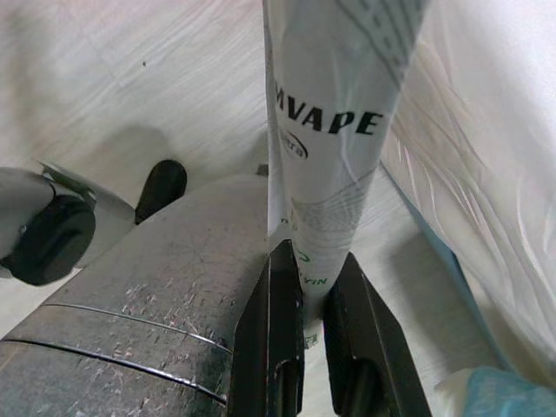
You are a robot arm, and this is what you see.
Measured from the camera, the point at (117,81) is 24 in away.
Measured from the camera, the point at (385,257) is 25 in away.
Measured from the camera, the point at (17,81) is 25 in away.
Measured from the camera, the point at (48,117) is 25 in away.
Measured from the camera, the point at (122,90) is 24 in away.
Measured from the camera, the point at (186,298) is 4 in away.
